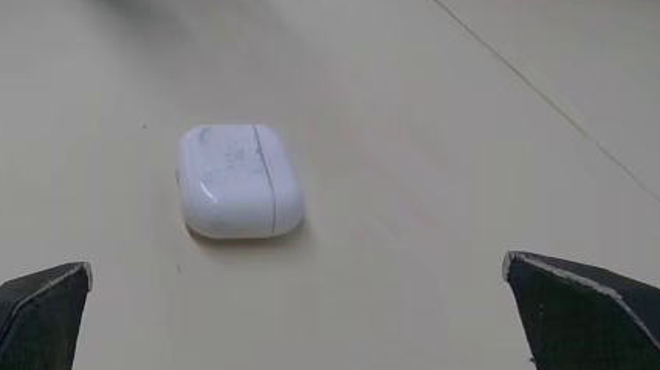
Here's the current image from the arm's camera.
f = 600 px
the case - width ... 4.4 cm
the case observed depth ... 22.0 cm
